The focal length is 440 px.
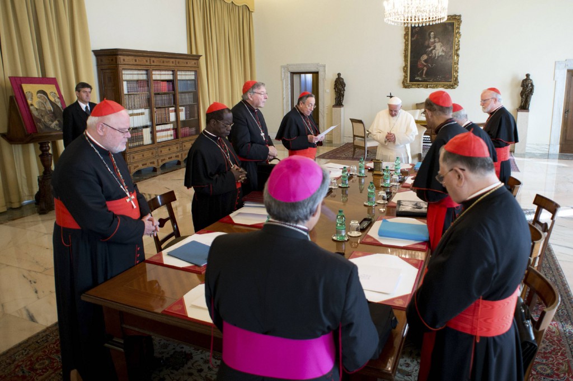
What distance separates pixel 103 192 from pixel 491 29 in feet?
34.1

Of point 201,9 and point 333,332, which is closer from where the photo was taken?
point 333,332

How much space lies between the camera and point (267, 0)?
1198 centimetres

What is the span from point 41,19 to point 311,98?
14.2 feet

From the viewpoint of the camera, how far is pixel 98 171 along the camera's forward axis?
2301 mm

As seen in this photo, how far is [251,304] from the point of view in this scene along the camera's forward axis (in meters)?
1.28

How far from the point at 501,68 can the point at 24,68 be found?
970cm

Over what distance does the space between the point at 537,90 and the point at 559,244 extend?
670cm

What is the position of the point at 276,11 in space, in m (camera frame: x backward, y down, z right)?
(-11.99, -4.91, -0.28)

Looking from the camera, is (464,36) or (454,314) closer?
(454,314)

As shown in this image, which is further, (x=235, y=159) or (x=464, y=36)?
(x=464, y=36)

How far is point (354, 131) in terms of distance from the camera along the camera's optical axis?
1017cm

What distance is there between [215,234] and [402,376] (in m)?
1.41

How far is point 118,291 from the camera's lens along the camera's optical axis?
6.73ft

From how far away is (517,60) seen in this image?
10070 mm

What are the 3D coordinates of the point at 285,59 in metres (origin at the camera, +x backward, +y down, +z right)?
(-12.23, -3.66, -0.04)

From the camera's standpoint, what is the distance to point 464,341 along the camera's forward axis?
67.5 inches

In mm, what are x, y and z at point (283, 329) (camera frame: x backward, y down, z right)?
(-1270, 403, -7)

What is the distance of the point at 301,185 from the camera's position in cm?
127

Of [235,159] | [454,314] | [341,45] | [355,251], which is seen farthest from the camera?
[341,45]

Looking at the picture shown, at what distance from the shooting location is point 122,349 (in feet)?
6.58

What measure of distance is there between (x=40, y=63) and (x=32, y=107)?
108cm

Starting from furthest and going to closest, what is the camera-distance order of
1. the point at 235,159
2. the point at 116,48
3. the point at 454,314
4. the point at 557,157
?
the point at 557,157 > the point at 116,48 > the point at 235,159 > the point at 454,314
